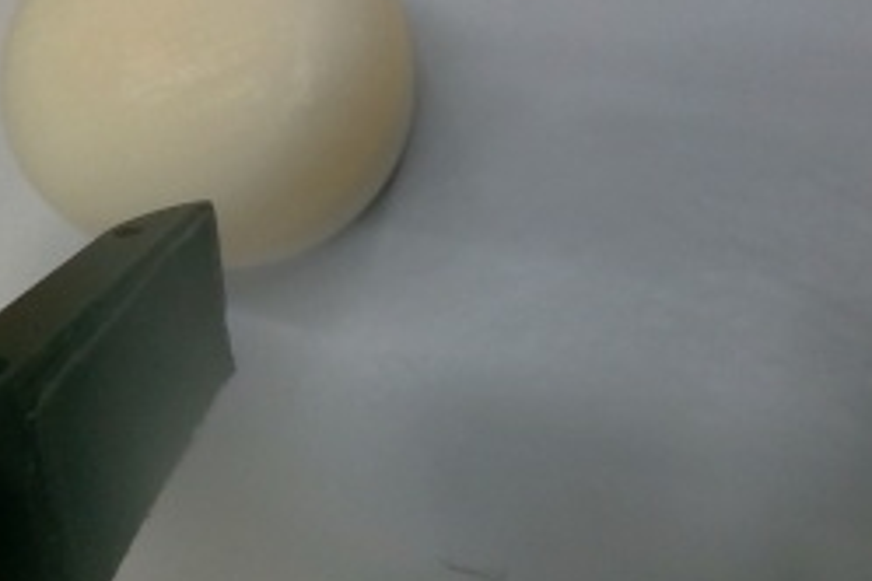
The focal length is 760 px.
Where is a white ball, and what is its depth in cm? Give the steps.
Position in the image: (208, 85)
Edges: (20, 16), (412, 109)
Span in pixels = √((412 - 20)² + (109 - 16)²) = 403 px
Real span ≈ 6.5 cm
Distance = focal length × real span / span in pixels = 760 × 6.5 / 403 = 12.3 cm
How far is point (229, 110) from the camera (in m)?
0.112
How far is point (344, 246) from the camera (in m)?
0.144
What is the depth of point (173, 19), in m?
0.116
